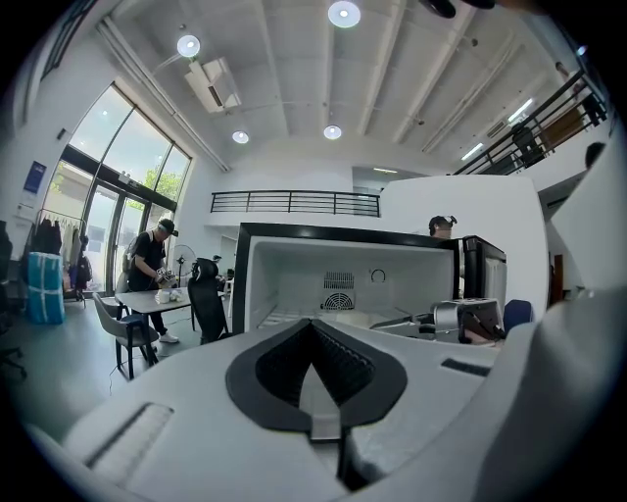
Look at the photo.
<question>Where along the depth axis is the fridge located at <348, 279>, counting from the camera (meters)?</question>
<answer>0.42 m</answer>
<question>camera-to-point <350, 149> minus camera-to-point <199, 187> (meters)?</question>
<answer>0.83 m</answer>
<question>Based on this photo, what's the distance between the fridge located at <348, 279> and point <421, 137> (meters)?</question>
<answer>6.77 m</answer>
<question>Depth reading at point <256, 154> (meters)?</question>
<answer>4.73 m</answer>
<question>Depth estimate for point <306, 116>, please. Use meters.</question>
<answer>3.78 m</answer>
